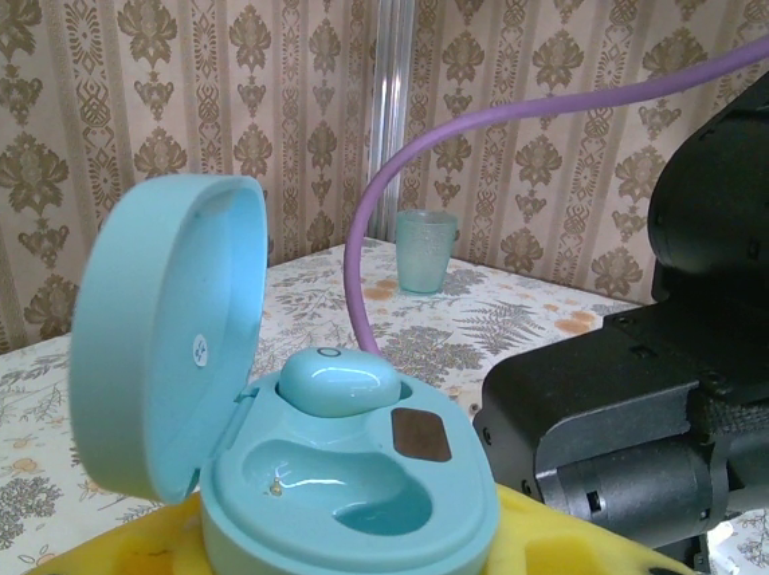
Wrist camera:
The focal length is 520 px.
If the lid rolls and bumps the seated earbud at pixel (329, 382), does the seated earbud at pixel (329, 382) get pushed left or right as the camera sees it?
right
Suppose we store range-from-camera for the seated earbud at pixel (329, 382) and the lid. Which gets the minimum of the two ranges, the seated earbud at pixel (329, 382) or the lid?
the lid
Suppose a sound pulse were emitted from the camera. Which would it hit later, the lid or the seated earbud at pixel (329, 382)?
the seated earbud
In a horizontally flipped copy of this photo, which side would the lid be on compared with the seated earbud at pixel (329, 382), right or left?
right
